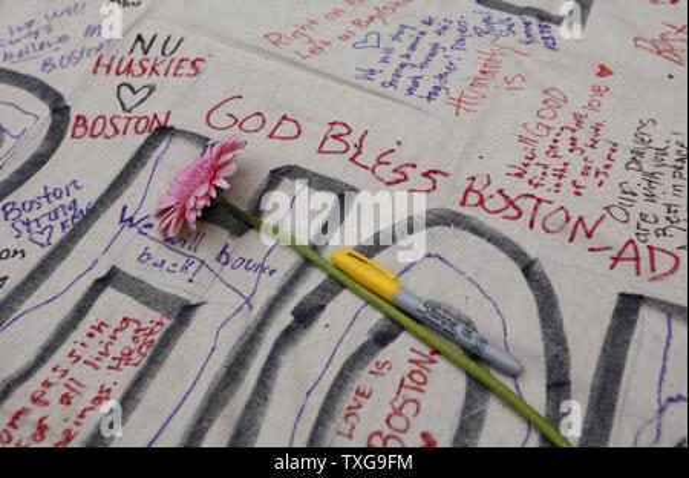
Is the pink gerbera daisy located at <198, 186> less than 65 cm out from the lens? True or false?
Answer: True.
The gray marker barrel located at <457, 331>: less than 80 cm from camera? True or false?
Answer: True.
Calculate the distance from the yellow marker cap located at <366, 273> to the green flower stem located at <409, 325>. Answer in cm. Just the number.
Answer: 4.3
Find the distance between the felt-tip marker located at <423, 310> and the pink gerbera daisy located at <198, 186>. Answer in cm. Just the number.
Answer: 16.8
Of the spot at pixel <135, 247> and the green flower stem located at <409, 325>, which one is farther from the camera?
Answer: spot at pixel <135, 247>
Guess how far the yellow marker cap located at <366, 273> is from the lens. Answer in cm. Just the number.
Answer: 45.9
